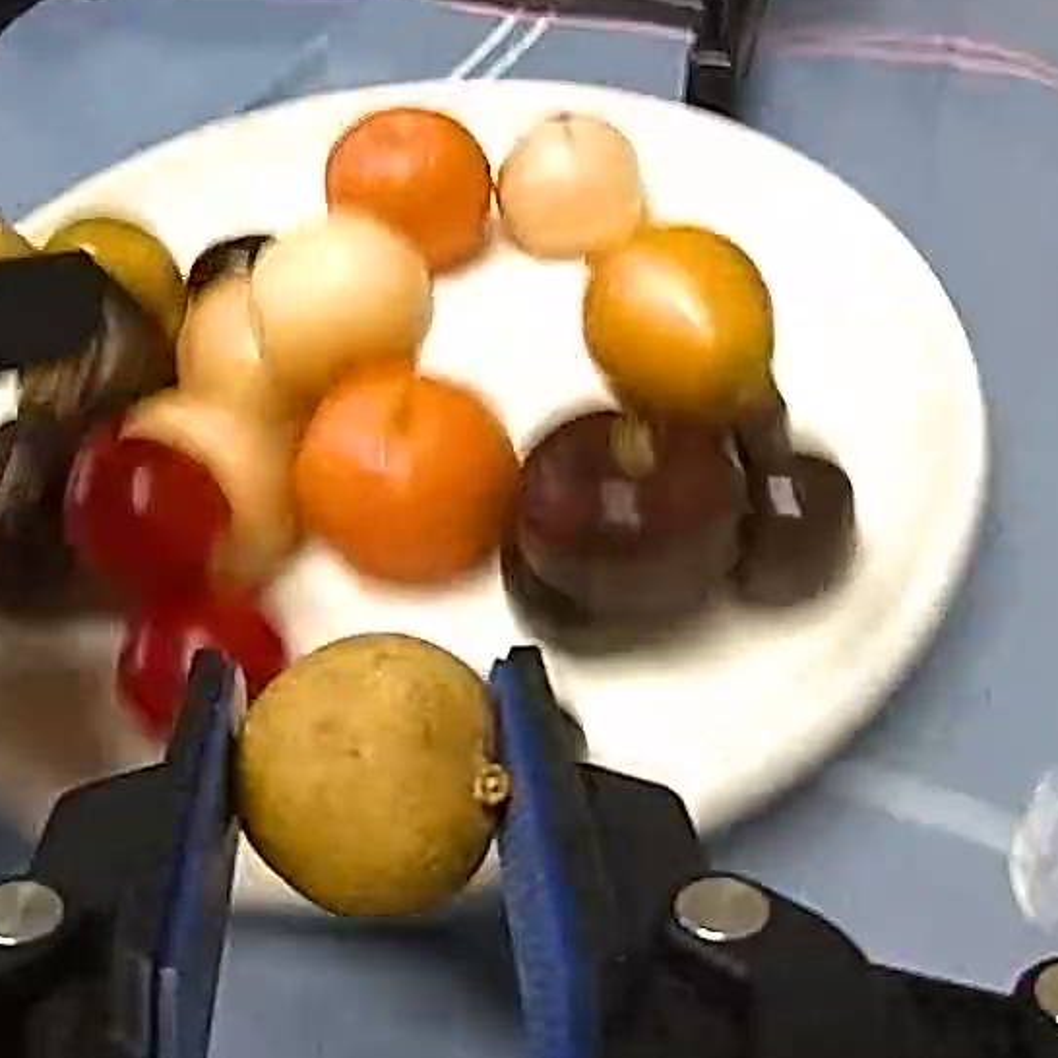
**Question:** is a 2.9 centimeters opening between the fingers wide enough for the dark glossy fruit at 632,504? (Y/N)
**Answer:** N

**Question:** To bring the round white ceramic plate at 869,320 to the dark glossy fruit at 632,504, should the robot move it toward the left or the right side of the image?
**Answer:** left

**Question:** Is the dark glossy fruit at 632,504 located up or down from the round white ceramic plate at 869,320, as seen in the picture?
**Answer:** down

